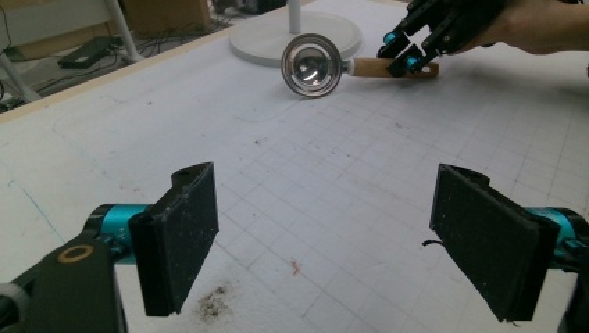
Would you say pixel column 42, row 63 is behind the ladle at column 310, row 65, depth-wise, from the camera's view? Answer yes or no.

Yes

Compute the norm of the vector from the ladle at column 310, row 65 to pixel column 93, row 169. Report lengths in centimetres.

25.5

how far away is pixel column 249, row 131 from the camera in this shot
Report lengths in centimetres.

30.7

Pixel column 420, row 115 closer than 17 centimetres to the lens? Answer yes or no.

No

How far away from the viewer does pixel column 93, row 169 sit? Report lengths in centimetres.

27.0

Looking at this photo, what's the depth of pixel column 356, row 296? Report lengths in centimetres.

18.2

